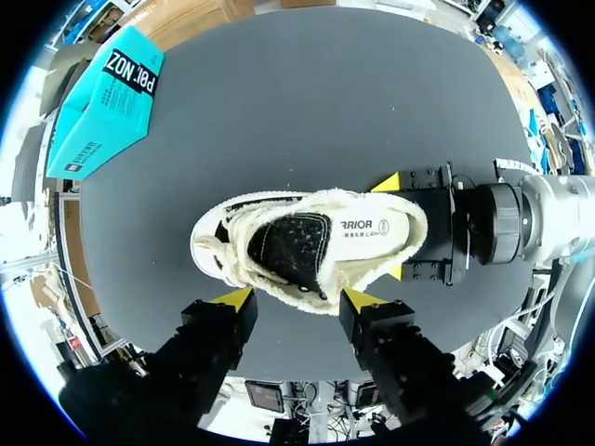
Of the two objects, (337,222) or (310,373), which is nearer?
(337,222)

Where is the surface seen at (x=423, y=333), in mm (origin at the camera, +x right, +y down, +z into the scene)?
(192, 177, 221)

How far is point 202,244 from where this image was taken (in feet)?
0.577

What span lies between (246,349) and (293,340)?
7.9cm

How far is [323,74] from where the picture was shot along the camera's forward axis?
22.0 centimetres

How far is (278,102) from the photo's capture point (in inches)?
8.95

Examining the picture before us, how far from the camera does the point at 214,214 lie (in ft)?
0.632

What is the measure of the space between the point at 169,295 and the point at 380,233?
32.7cm

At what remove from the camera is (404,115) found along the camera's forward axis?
0.697 ft

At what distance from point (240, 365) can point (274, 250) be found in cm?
26.0

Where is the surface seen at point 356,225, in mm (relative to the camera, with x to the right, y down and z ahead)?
(59, 7, 197)

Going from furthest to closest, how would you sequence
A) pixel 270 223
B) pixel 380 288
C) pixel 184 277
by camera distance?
pixel 184 277
pixel 380 288
pixel 270 223

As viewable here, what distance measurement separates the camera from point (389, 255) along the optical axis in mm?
191

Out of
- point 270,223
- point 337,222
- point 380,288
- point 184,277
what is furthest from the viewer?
point 184,277

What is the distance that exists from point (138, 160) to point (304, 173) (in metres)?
0.302

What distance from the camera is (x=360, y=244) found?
196 mm

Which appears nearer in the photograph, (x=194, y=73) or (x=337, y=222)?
(x=337, y=222)

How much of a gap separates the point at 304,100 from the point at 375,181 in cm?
13.8

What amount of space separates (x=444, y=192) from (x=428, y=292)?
13.8 cm

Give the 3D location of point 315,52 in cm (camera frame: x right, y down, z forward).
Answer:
(2.5, -25.4, 21.9)

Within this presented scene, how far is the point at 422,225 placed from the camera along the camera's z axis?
0.577 ft

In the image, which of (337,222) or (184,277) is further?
(184,277)

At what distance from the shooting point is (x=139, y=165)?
253 mm
